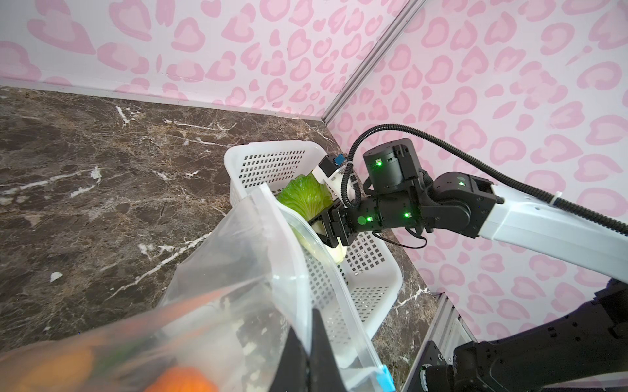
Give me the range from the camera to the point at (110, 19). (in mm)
~351 mm
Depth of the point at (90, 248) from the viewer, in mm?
~284 mm
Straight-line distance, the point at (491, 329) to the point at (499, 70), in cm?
~69.1 cm
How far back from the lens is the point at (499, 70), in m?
~0.561 m
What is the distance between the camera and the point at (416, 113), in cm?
~70.3 cm
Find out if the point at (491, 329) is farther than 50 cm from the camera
yes
